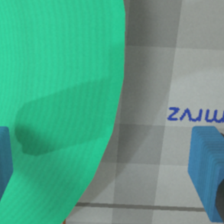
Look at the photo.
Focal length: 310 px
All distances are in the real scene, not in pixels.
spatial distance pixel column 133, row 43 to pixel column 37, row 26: 3.6cm
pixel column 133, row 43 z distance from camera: 11.5cm
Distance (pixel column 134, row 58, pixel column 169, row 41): 1.5cm
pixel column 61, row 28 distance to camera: 9.9cm
